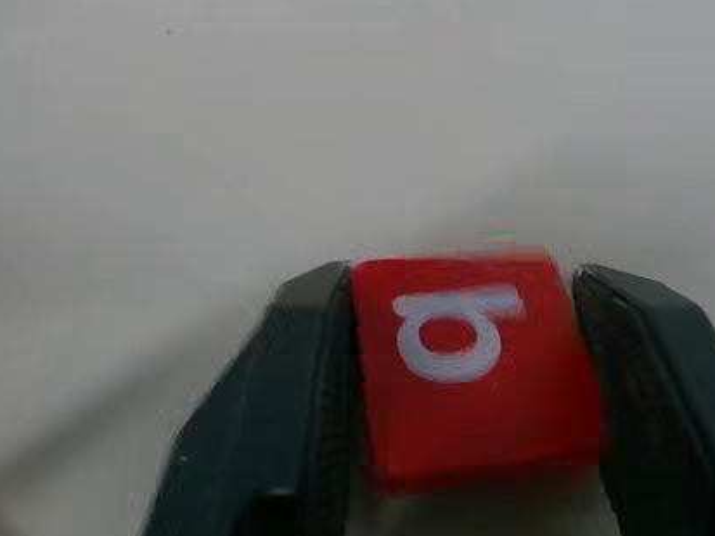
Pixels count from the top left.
Q1. Estimate the camera's range to the surface at (497, 251). In m, please. Roughly is fine.
A1. 0.11m

Q2. Quick one: depth of the surface at (613, 381), in m? Roughly is fine.
A2. 0.08m

Q3. Is it the surface at (684, 421) or the surface at (354, 346) that's closer to the camera?
A3. the surface at (684, 421)

Q4. Next, the distance between the surface at (354, 346) and the surface at (684, 421). In m, please. Roughly is fine.
A4. 0.04m

